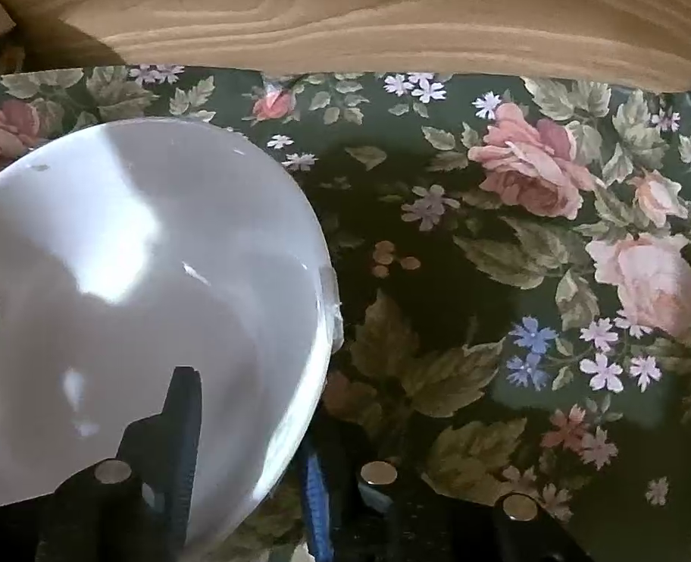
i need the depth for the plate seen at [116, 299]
15.1 cm

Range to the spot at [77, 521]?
5.6 cm

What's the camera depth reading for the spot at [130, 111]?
21.5 cm

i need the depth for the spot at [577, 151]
19.9 cm

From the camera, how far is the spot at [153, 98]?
21.6 cm

